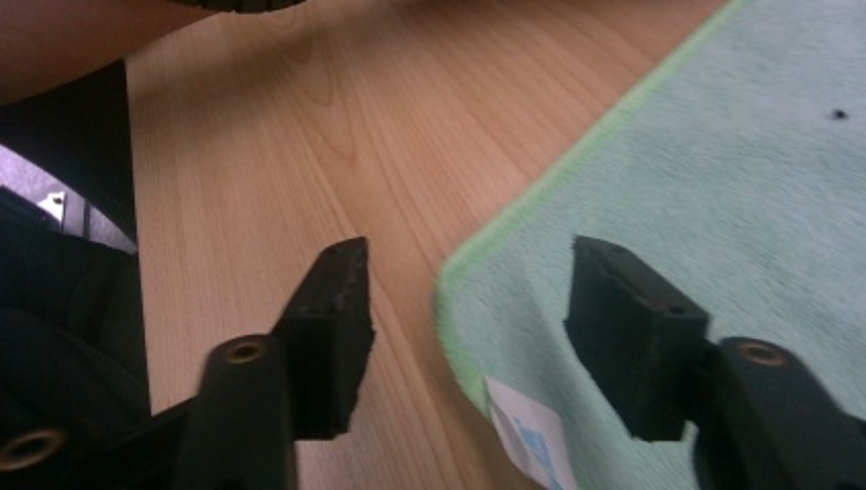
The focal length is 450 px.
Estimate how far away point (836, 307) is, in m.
0.125
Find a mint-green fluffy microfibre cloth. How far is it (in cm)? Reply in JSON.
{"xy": [711, 178], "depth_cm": 15.2}
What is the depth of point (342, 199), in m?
0.180
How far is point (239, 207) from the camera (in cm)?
18.9
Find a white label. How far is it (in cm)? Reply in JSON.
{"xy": [527, 423], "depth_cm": 12.6}
